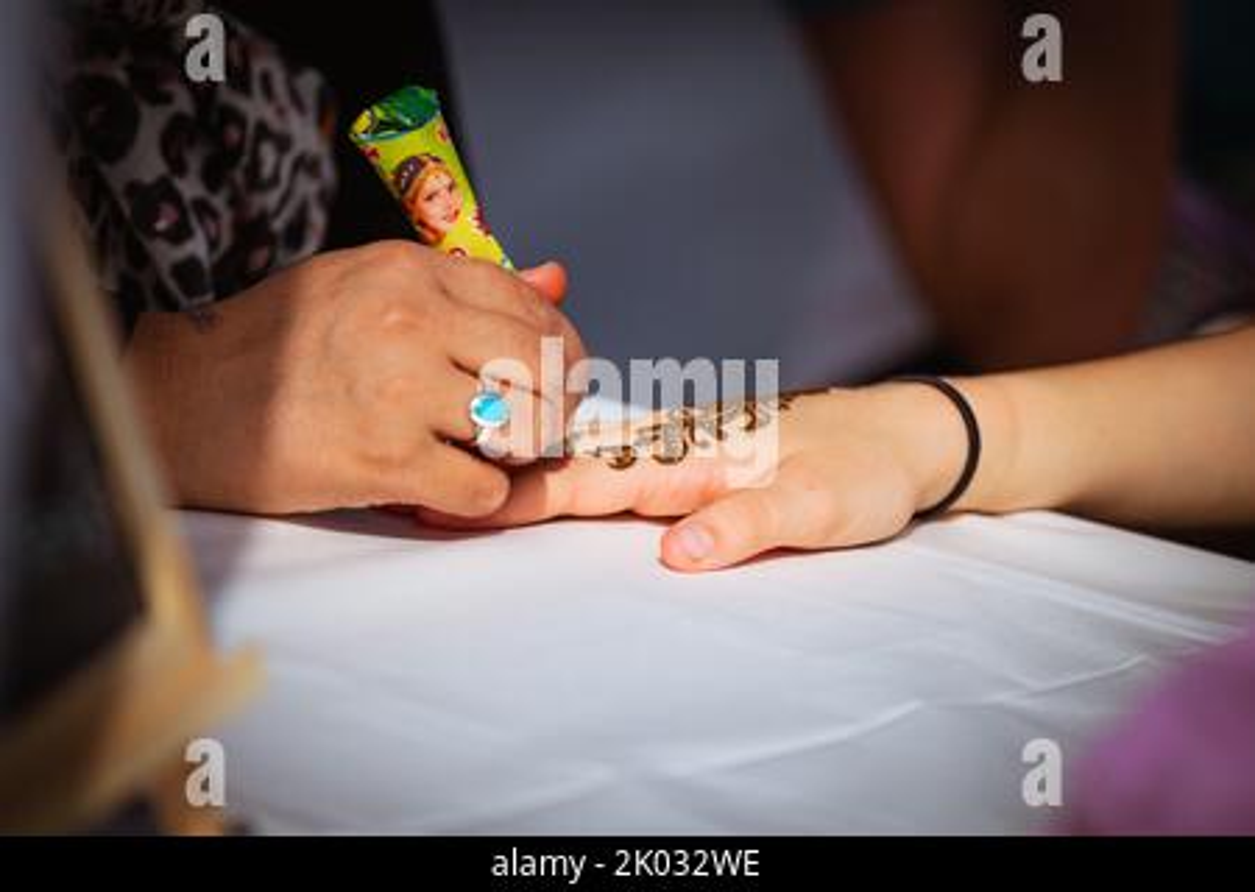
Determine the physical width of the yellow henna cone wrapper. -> Approximately 2.4 centimeters.
